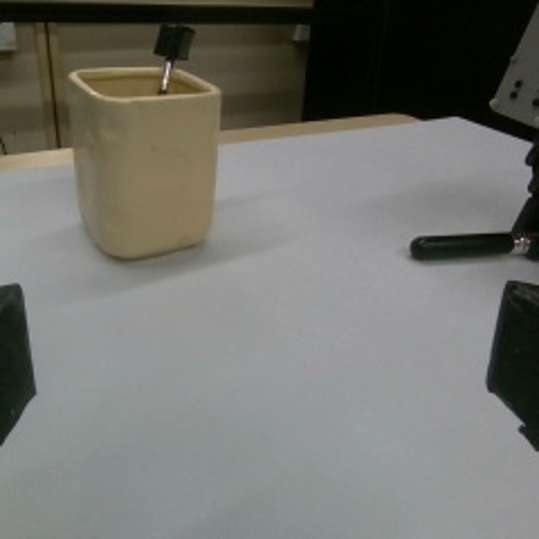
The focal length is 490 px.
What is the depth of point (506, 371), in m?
0.086
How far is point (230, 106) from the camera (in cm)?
179.7
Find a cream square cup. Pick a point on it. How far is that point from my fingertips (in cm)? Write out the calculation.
Where the fingertips would meet: at (253, 301), depth: about 11.4 cm
Cream square cup: at (142, 131), depth: about 28.0 cm
Forward = object depth - fingertip depth = 28.0 - 11.4 = 16.6 cm
Right of the fingertips: about -5.0 cm
Down from the fingertips: about -8.7 cm
Straight-line distance = sqrt(forward^2 + right^2 + down^2) = sqrt(16.6^2 + (-5.0)^2 + (-8.7)^2) = 19.4 cm
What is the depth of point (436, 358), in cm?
26.9
